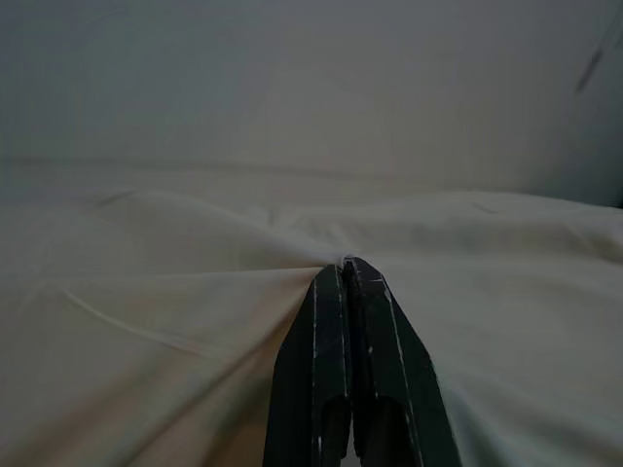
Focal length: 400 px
range to the surface at x=411, y=167 ... 38 inches.
sensor-to-surface at x=321, y=321 distance ... 3 inches.
depth of the surface at x=369, y=150 ... 36 inches.
lens-to-surface at x=365, y=178 distance ... 37 inches.
